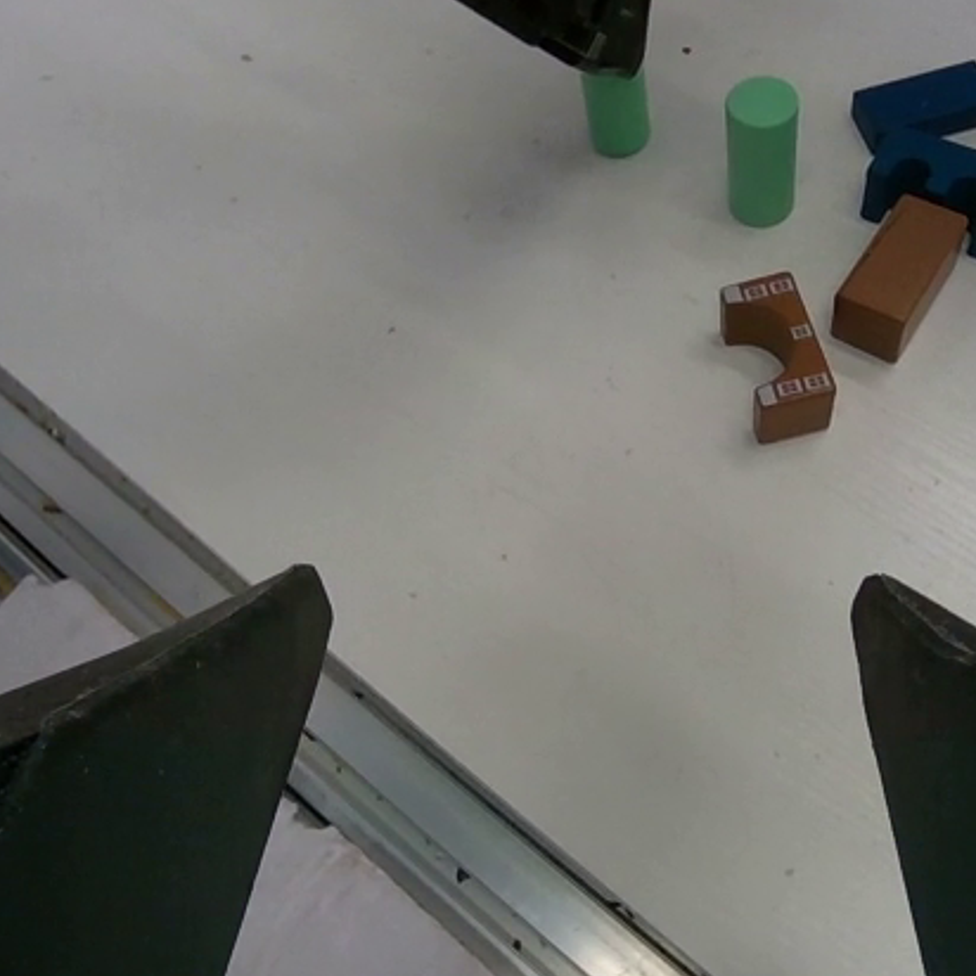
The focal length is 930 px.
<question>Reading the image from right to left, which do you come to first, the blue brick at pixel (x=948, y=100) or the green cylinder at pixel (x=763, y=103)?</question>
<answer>the blue brick</answer>
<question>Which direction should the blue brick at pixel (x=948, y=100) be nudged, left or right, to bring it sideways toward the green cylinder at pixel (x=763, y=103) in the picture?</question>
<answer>left</answer>
